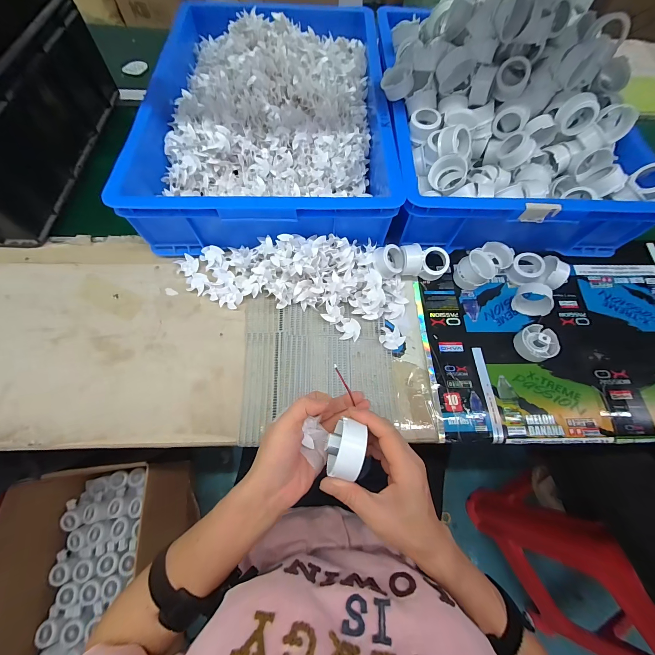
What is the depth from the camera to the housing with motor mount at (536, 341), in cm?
43.6
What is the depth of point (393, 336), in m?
0.439
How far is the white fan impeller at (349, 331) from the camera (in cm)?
44.6
